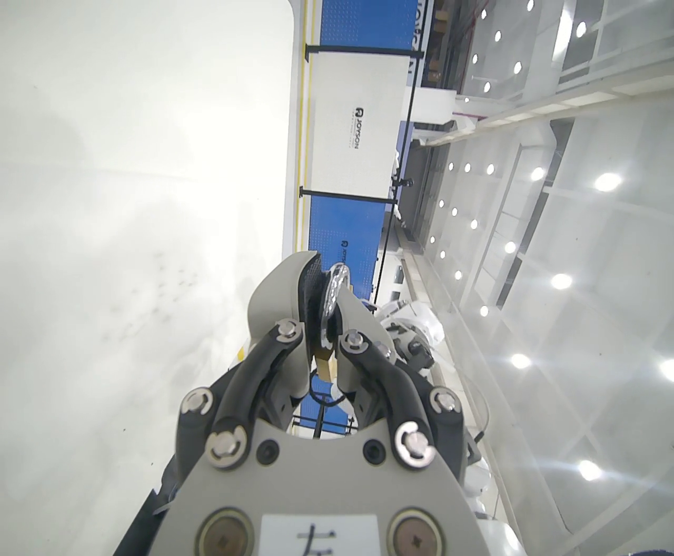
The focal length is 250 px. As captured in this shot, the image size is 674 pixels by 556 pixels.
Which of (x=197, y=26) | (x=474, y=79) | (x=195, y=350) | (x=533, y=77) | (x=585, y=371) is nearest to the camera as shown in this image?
(x=197, y=26)

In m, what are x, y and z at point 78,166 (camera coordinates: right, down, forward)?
(-0.159, -0.071, 0.148)

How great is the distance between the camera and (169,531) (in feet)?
0.150

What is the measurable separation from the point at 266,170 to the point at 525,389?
565.6 centimetres

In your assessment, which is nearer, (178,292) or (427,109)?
(178,292)

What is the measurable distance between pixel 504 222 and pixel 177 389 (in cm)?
646.7

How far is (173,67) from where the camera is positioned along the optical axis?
0.666 ft

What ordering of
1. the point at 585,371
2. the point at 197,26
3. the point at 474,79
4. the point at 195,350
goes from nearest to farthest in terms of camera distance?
the point at 197,26
the point at 195,350
the point at 585,371
the point at 474,79

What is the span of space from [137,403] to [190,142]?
265 millimetres

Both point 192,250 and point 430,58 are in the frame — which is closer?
point 192,250

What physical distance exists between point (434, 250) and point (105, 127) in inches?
309.73

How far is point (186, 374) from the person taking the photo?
0.317 metres

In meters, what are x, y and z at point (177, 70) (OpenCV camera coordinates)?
(-0.133, -0.182, 0.209)

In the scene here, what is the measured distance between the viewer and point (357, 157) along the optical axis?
269.1 cm

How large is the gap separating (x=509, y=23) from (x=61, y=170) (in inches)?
291.08

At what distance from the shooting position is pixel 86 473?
0.189 metres

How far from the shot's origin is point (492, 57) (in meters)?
4.860

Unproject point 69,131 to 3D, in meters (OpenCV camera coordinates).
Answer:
(-0.157, -0.088, 0.138)

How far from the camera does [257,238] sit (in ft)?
1.542

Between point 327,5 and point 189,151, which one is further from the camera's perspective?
point 327,5

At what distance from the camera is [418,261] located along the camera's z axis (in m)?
7.378

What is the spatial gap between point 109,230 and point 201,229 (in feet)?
0.378

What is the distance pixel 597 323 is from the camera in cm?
340.8
